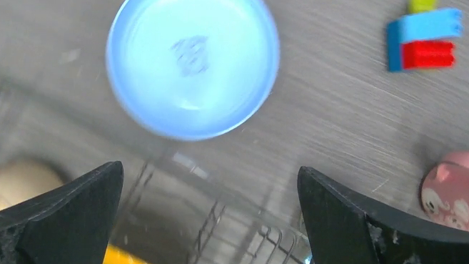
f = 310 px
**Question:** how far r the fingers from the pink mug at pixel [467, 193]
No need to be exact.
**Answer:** ~34cm

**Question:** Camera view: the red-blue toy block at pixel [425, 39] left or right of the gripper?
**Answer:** right

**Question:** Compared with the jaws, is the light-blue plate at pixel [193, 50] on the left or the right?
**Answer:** left

